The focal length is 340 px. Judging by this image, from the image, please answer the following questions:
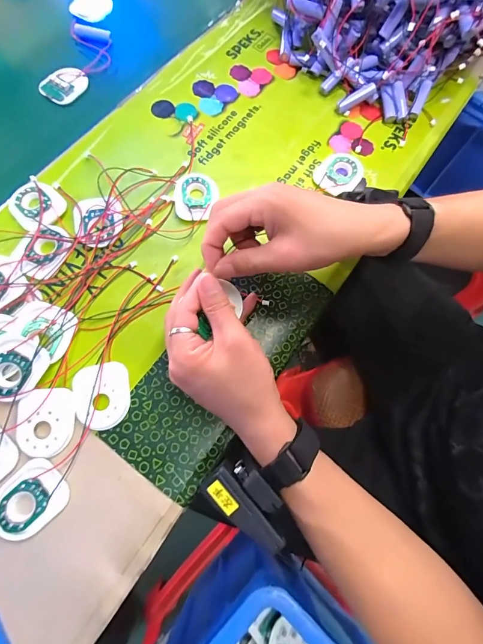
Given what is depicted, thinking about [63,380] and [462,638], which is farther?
[63,380]

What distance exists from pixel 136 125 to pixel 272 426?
0.375 meters

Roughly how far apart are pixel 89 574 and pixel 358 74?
0.594 meters

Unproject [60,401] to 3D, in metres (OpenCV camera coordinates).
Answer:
(-0.161, 0.069, 0.317)

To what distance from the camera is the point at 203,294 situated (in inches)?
11.05

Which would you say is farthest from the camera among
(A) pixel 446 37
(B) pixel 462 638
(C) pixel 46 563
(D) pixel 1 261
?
(A) pixel 446 37

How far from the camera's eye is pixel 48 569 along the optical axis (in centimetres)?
29.1

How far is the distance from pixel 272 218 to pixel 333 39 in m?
0.325

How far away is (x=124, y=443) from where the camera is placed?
0.318 metres

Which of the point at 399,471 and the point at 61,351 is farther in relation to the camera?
the point at 399,471

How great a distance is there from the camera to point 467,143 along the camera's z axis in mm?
598

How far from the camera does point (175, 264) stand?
0.364 m

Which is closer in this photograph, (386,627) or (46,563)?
(386,627)

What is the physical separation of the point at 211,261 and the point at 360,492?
0.230 m

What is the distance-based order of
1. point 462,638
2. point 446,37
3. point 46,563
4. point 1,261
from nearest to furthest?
1. point 462,638
2. point 46,563
3. point 1,261
4. point 446,37

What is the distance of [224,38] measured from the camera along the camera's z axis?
1.469 ft

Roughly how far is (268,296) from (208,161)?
0.183 meters

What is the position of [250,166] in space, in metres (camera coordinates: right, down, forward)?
(0.012, -0.186, 0.393)

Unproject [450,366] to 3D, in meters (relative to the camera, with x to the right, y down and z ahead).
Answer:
(0.270, 0.055, 0.440)

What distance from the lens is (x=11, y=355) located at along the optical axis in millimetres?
310

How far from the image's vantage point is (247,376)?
267 mm

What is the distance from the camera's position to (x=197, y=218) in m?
0.370

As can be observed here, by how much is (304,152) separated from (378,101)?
0.432 feet
